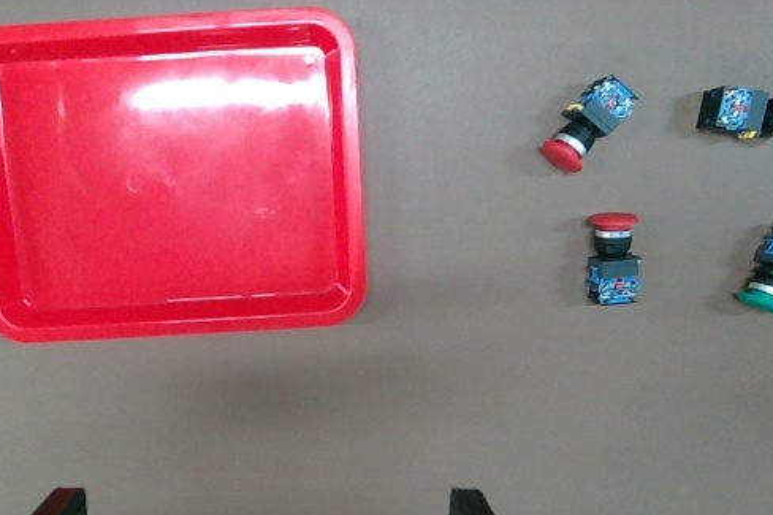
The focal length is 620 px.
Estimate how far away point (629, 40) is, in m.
0.522
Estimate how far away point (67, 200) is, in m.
0.537
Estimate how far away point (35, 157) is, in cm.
53.0
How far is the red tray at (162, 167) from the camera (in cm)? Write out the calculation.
Actual size ≈ 25.8 cm
Opposite edges: (149, 18), (167, 332)
Size in pixels = √((167 − 149)² + (332 − 18)²) = 315 px
Depth = focal length × actual size / size in pixels = 620 × 25.8 / 315 = 50.8 cm
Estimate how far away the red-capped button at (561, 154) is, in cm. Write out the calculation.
Actual size ≈ 3.7 cm
Opposite edges: (545, 142), (580, 169)
Size in pixels = √((580 − 545)² + (169 − 142)²) = 44 px
Depth = focal length × actual size / size in pixels = 620 × 3.7 / 44 = 52.1 cm
